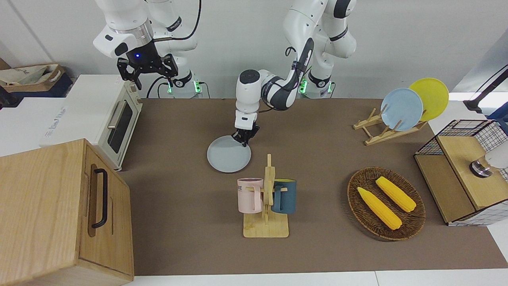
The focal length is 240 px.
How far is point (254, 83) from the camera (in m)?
0.797
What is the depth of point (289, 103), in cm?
85.7
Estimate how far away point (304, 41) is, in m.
0.805
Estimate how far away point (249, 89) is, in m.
0.807
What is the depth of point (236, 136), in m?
0.990
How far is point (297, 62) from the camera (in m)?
0.818
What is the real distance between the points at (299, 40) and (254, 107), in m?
0.266
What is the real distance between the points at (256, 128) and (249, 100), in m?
0.218
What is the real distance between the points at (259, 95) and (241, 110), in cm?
8.4
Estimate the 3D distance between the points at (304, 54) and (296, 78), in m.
0.082
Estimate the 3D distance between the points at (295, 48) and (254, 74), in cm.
16.5
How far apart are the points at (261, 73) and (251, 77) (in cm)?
6.3
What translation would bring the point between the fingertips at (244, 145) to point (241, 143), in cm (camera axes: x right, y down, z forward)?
-1.1, -0.7, -1.9
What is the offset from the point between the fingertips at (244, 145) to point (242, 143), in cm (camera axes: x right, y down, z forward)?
-0.9, -0.5, -2.4
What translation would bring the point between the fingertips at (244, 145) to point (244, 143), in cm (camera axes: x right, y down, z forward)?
0.1, -0.7, -2.7
